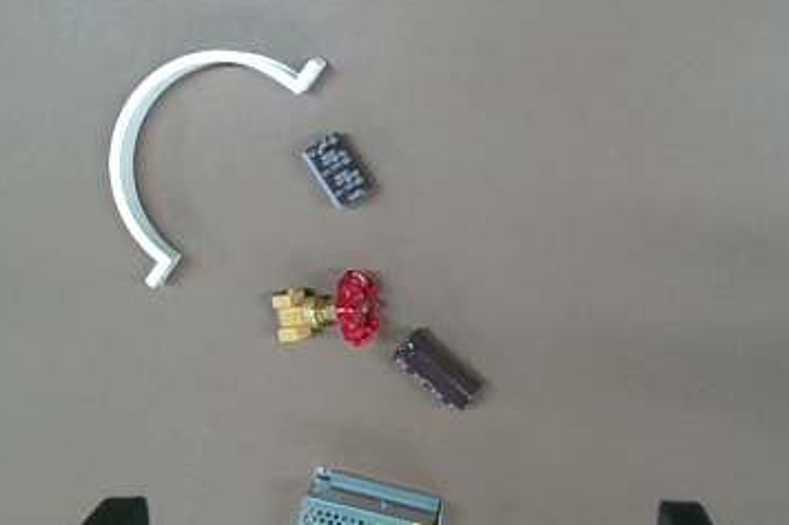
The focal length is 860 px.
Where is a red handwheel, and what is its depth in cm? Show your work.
Location: (357, 297)
Endpoints: (357, 271), (357, 344)
Apparent span = 344 - 271 = 73 px
Physical span ≈ 5.0 cm
Distance = focal length · physical span / apparent span = 860 · 5.0 / 73 = 58.9 cm
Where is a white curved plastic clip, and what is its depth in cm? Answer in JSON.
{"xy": [167, 258], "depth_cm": 60.2}
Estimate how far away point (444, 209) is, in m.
0.616
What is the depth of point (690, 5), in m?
0.593
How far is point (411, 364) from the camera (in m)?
0.606
